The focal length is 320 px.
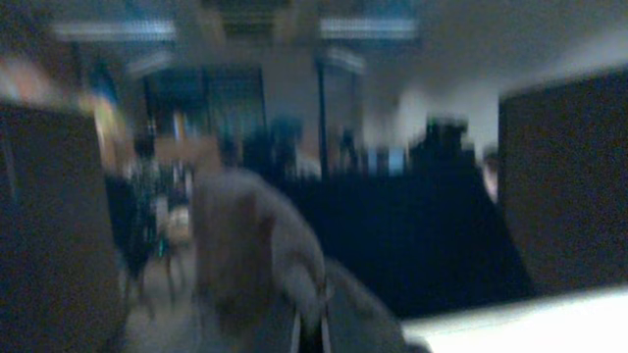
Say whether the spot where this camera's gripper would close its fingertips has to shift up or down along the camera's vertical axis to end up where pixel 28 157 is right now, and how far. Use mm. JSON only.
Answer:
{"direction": "up", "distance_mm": 84}

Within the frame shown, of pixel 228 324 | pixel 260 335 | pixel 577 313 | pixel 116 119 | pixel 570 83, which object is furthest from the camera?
pixel 116 119

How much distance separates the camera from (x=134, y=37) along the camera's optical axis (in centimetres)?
264.7

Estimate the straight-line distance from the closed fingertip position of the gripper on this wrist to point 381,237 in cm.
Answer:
34.7

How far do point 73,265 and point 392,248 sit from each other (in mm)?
1027

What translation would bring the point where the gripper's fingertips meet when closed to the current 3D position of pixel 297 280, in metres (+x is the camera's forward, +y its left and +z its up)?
(-0.010, 0.004, 0.006)

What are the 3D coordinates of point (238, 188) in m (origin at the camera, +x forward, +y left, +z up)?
(0.110, 0.026, -0.004)

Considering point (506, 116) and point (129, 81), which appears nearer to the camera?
point (506, 116)

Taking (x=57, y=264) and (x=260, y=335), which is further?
(x=57, y=264)

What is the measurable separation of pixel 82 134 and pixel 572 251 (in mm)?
1633

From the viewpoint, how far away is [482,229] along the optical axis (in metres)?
0.45

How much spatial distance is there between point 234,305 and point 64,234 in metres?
1.10

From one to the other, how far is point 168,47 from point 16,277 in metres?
2.39

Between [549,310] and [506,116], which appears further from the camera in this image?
[506,116]

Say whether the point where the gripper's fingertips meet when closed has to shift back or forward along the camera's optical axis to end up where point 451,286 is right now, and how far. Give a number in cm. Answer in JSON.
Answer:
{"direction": "forward", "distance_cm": 33.3}

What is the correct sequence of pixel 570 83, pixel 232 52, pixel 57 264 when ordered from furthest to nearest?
pixel 232 52
pixel 570 83
pixel 57 264

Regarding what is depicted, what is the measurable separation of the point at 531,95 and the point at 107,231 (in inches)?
63.48

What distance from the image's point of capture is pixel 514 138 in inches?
47.47

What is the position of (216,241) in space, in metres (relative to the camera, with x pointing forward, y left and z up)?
(0.106, 0.033, -0.021)

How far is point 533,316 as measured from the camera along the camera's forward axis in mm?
417

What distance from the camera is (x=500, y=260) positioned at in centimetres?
44.4

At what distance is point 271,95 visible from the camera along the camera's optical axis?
2.49m

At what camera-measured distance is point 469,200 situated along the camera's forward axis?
0.45 metres

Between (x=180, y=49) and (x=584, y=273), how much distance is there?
2.97 meters

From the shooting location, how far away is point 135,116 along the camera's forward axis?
242.9cm

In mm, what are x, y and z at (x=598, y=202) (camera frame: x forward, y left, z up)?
(950, -853, -76)

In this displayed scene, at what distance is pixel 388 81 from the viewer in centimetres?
258.5
